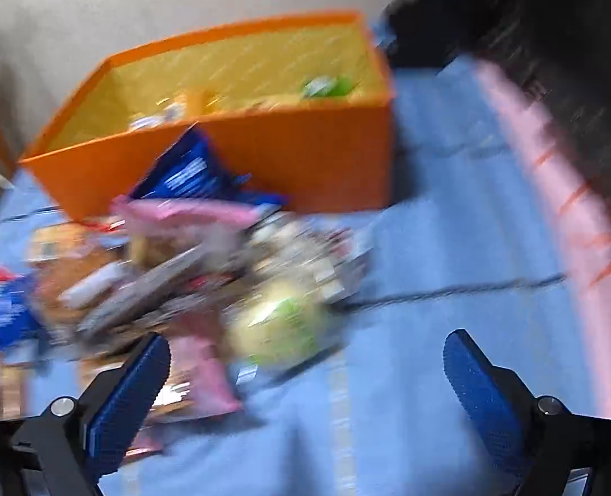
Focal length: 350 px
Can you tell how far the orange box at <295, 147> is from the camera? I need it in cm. I'd estimate 23.9 centimeters.
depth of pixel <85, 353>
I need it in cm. It's 19.8 centimeters away.
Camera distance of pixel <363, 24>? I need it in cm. The camera is 30.2 centimeters from pixel <363, 24>.
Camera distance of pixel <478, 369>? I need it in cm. 8.3 centimeters.
